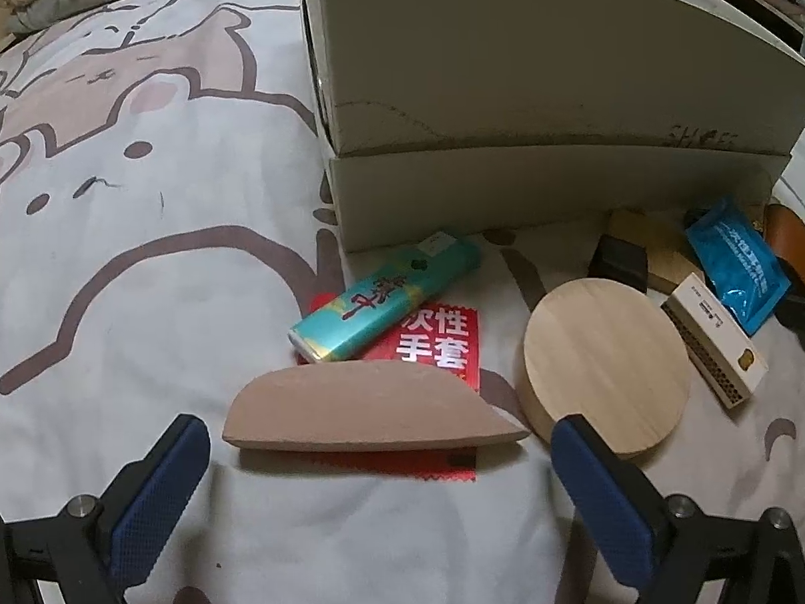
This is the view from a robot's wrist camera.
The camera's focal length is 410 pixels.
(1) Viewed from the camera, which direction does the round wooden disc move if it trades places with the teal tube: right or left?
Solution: Left.
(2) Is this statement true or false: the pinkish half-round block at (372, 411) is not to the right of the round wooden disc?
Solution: True.
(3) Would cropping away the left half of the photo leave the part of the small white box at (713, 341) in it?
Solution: Yes.
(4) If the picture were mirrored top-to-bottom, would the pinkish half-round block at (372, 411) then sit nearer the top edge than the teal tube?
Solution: Yes.
